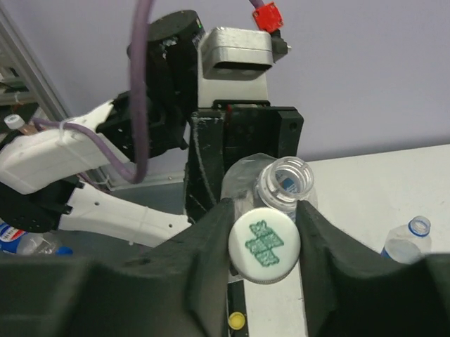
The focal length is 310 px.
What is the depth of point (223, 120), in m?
0.235
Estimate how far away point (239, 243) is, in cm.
12.0
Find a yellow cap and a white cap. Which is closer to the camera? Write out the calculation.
Yellow cap: at (236, 321), depth ≈ 58.2 cm
White cap: at (263, 246), depth ≈ 11.9 cm
Comparison: 11.9 < 58.2
Answer: white cap
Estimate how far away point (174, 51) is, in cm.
25.5
